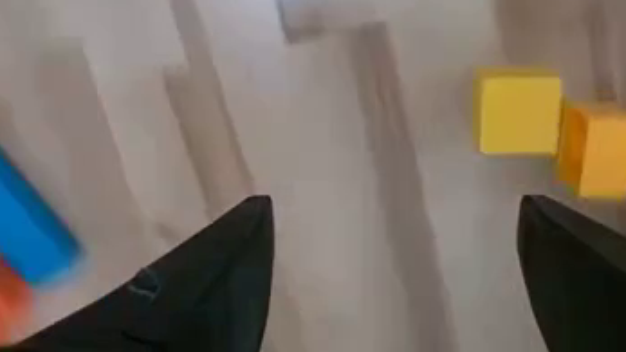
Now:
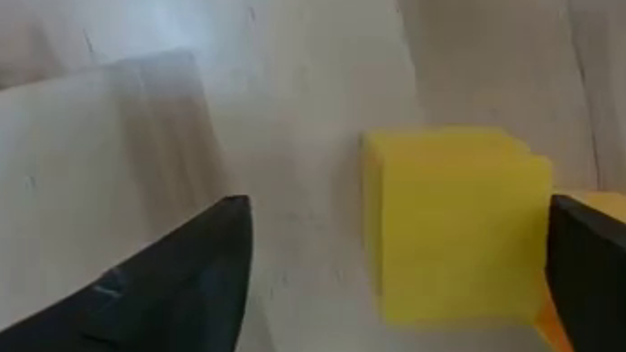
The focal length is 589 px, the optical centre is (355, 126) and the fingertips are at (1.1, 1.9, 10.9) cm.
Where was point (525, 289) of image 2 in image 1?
[552, 142]
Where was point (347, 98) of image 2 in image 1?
[465, 49]
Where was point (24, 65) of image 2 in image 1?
[307, 30]
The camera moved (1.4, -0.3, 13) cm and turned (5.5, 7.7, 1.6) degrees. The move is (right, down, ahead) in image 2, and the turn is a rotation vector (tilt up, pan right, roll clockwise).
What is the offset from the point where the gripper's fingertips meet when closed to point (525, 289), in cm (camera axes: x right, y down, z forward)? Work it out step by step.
Match in image 1: (552, 142)
Lens distortion: small
Without the rotation = (552, 142) rotated by (-5.5, -7.7, -1.6) degrees = (469, 193)
Parallax in y = 193 − 289 = -96 px
Pixels from centre = 193 − 126 = 67 px
Depth = (focal length × move down − pixels from centre × move ahead) / parallax = (589 × (-0.3) − 67 × 13) / (-96) = (-176.7 − 871) / (-96) = -1047.7 / (-96) = 10.9 cm
Right of the camera = (x − centre x) × depth / focal length = (525 − 355) × 10.9 / 589 = 3.1 cm
Down from the camera = (y − centre y) × depth / focal length = (289 − 126) × 10.9 / 589 = 3.0 cm
From the fingertips = (right, down, depth) − fingertips = (3.1, 3.0, 10.9) − (1.1, 1.9, 10.9) = (2.0, 1.1, 0.0) cm
Between the fingers? maybe
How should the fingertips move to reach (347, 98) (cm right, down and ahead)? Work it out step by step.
Match in image 1: (465, 49)
Lens distortion: small
Without the rotation = (465, 49) rotated by (-5.5, -7.7, -1.6) degrees = (383, 105)
Parallax in x = 383 − 347 = 36 px
Pixels from centre = 383 − 355 = 28 px
Depth = (focal length × move right − pixels from centre × move ahead) / parallax = (589 × 1.4 − 28 × 13) / 36 = (824.6 − 364) / 36 = 460.6 / 36 = 12.8 cm
Right of the camera = (x − centre x) × depth / focal length = (347 − 355) × 12.8 / 589 = -0.2 cm
Down from the camera = (y − centre y) × depth / focal length = (98 − 126) × 12.8 / 589 = -0.6 cm
From the fingertips = (right, down, depth) − fingertips = (-0.2, -0.6, 12.8) − (1.1, 1.9, 10.9) = (-1.3, -2.5, 1.9) cm
Between the fingers? no
